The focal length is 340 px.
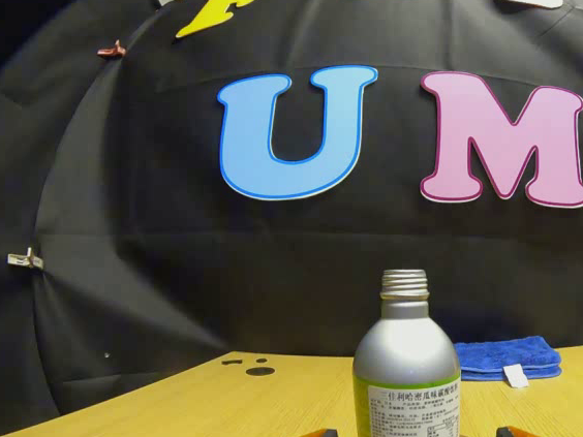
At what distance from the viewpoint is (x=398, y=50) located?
558 mm

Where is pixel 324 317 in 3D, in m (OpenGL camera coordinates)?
(0.056, -0.209, -0.593)

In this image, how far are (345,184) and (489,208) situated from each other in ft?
0.863

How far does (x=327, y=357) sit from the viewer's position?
589 mm

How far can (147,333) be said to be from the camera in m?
0.637

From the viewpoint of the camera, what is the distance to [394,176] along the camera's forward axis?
0.554 metres

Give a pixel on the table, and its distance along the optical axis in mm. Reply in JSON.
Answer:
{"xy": [171, 420], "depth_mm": 331}

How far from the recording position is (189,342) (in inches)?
25.63

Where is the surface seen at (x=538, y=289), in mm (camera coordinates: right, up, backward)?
(468, -144, -490)

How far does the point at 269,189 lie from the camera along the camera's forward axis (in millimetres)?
603

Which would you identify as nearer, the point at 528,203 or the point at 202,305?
the point at 528,203

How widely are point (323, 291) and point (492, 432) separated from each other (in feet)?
1.322

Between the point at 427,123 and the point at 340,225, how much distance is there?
0.261m

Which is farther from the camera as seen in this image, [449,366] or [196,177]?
[196,177]

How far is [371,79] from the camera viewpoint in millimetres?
566

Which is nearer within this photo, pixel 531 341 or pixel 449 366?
pixel 449 366

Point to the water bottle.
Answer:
[407,420]

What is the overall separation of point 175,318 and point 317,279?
13.06 inches

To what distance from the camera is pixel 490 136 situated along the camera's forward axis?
51.0cm
